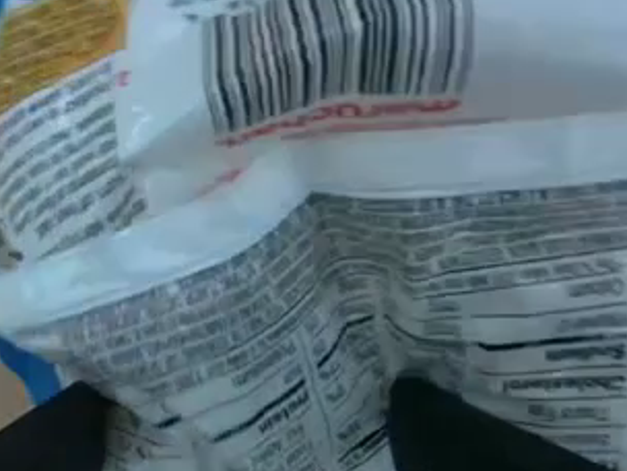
camera range to pixel column 254, row 422 ... 9.5cm.
range to pixel column 504, row 42 ... 9.3cm.
pixel column 97, row 124 camera depth ... 8.7cm.
spatial distance pixel column 254, row 422 to pixel column 504, row 42 ... 6.0cm.
pixel column 215, row 405 range from camera ... 9.1cm.
Distance (pixel column 539, row 178, pixel column 215, row 405) ... 5.0cm.
